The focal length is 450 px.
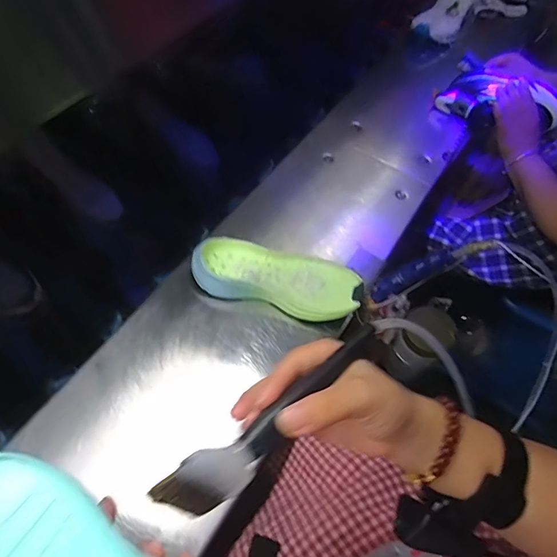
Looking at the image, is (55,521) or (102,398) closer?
(55,521)

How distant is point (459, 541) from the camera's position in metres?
0.332

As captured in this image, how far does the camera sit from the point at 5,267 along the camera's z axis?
23.76 inches

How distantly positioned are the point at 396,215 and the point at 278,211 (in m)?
0.192

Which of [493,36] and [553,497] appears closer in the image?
[553,497]

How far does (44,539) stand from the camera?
0.905ft

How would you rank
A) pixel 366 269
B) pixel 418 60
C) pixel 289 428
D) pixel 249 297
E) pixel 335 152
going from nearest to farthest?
pixel 289 428, pixel 249 297, pixel 366 269, pixel 335 152, pixel 418 60

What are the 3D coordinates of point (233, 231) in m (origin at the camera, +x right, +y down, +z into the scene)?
(-0.072, -0.075, 0.714)

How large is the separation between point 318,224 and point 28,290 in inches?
16.61

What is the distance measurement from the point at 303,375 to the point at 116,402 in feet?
1.069

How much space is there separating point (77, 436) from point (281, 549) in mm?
250

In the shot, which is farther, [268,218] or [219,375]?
[268,218]

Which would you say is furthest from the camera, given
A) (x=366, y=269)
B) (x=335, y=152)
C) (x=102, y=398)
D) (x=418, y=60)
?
(x=418, y=60)

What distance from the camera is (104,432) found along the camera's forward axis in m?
0.498

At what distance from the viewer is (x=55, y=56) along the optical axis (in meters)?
0.637

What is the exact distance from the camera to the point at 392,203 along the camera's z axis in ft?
2.457

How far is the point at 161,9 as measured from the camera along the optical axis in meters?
1.052

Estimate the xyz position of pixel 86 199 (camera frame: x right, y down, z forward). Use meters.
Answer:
(-0.308, -0.127, 0.715)

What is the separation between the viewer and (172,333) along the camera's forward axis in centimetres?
58.1

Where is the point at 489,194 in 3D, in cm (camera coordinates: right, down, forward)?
(44.5, -17.7, 94.5)

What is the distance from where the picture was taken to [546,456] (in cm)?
33.2

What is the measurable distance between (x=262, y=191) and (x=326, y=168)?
134mm

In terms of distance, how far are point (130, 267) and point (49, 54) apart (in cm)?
32.3
